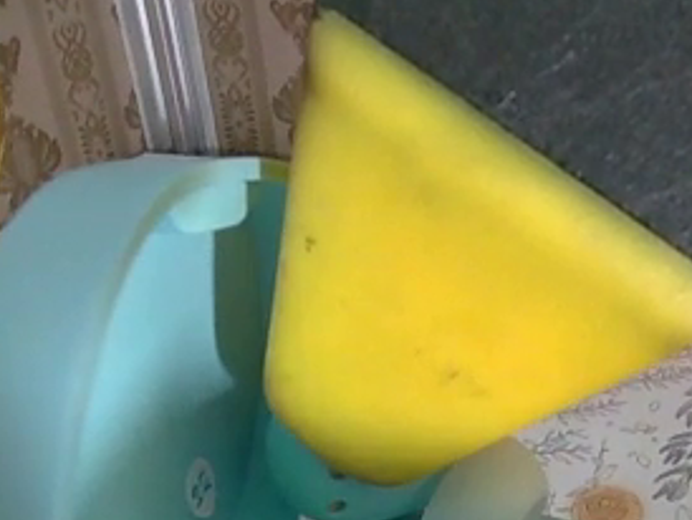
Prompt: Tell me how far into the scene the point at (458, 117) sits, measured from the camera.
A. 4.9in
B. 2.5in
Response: B

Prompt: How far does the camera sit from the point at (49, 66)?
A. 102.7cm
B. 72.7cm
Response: B

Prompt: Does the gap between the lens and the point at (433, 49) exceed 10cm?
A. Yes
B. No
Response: B

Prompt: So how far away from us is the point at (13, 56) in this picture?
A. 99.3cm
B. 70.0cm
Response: B

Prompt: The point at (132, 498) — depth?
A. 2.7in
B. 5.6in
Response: A

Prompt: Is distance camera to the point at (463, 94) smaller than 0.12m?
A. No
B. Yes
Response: B

